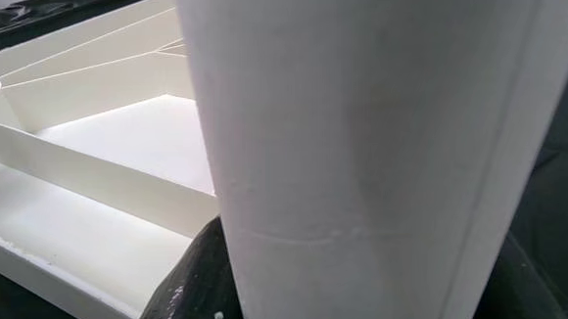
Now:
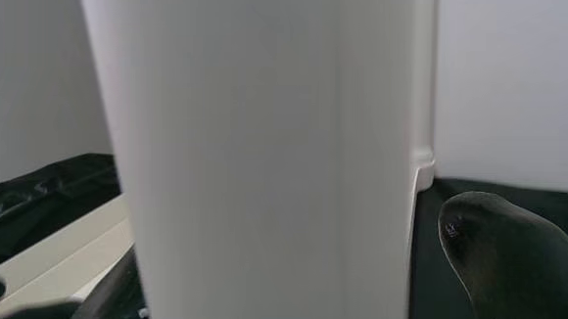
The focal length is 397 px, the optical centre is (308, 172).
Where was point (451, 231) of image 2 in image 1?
on the gripper
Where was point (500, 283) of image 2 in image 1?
on the gripper
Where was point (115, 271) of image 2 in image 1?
on the gripper
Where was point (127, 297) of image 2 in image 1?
on the gripper
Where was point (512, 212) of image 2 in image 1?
out of view
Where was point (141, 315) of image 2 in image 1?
on the gripper
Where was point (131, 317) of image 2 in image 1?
on the gripper
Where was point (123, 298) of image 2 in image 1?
on the gripper
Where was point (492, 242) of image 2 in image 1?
out of view
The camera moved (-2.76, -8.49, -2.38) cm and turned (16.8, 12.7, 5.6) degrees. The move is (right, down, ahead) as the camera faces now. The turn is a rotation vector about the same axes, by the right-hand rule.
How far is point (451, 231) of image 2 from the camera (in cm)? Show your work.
Match in image 1: it moves with the camera, so can't triangulate
Depth ≈ 9.3 cm
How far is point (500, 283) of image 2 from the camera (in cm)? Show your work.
Match in image 1: it moves with the camera, so can't triangulate
Depth ≈ 7.0 cm
